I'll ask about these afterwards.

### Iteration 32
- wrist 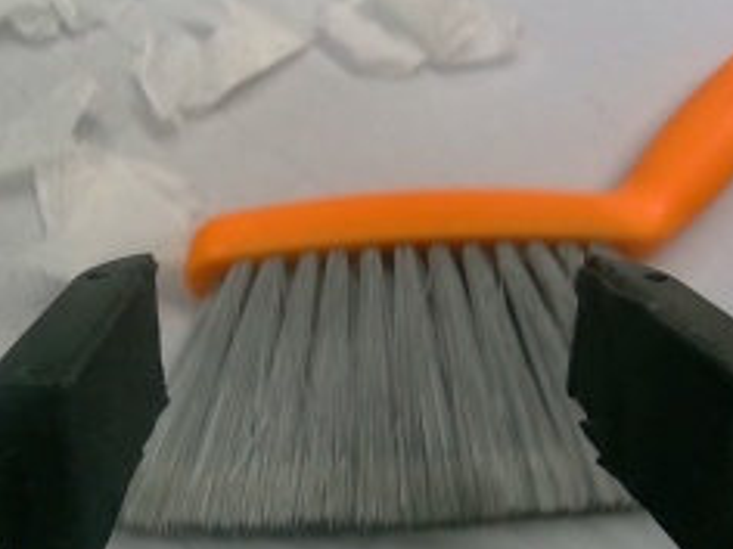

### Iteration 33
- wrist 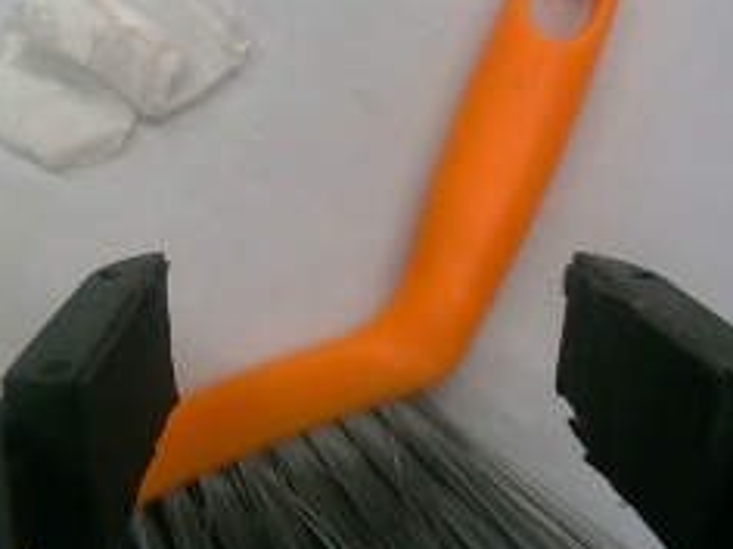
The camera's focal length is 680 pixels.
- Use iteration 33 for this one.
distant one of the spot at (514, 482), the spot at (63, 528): The spot at (514, 482)
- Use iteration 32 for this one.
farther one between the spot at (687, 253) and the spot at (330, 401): The spot at (687, 253)

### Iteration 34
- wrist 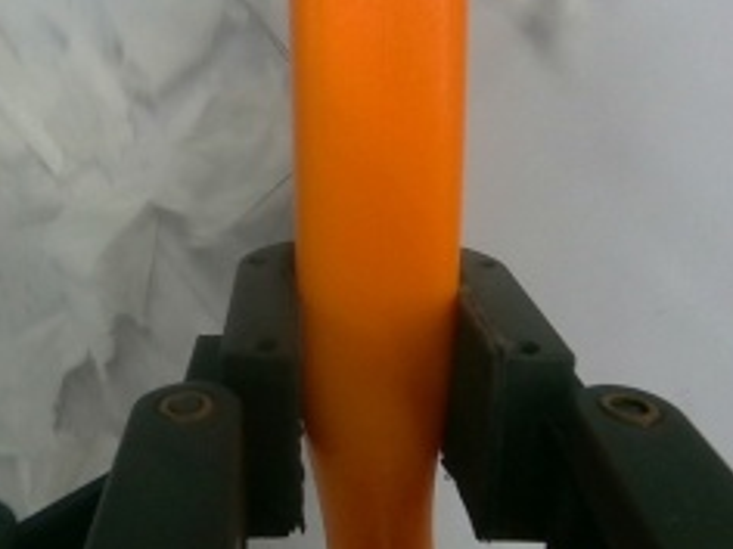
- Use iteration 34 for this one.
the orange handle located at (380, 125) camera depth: 0.083 m

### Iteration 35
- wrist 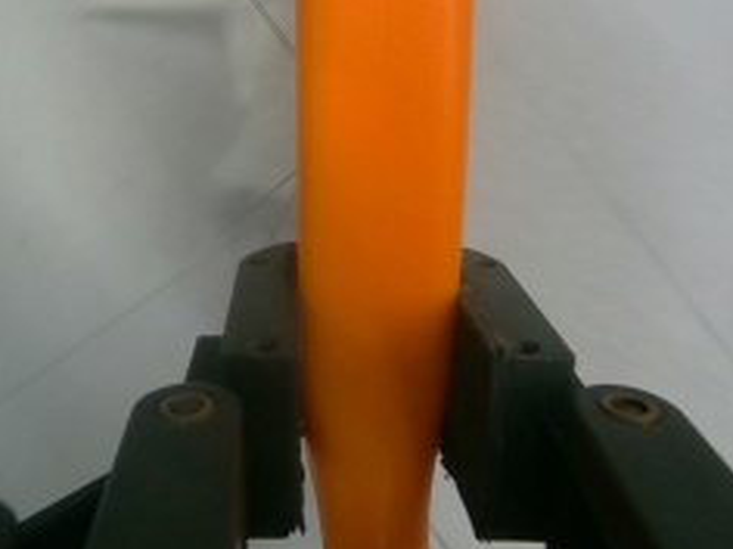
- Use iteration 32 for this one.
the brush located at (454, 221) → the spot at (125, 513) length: 0.101 m
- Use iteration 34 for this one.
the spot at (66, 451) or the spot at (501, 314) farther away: The spot at (66, 451)
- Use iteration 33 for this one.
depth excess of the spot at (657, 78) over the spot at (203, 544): 0.022 m
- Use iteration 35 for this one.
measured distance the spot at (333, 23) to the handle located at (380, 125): 0.013 m
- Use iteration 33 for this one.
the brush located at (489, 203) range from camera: 0.146 m
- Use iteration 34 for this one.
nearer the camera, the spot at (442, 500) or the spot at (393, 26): The spot at (393, 26)
